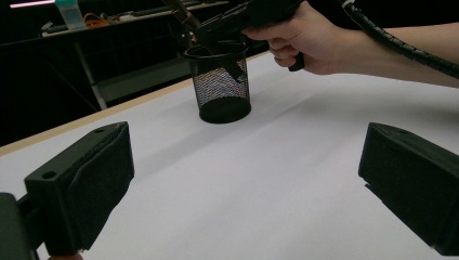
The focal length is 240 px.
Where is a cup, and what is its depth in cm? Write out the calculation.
Pixel: (220, 88)
Opposite edges: (215, 54), (220, 123)
Apparent size = √((220 − 215)² + (123 − 54)²) = 69 px
True size ≈ 9.9 cm
Depth = focal length × true size / apparent size = 240 × 9.9 / 69 = 34.4 cm
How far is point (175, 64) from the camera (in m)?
1.756
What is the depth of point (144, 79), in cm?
169.0
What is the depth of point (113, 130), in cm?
7.8
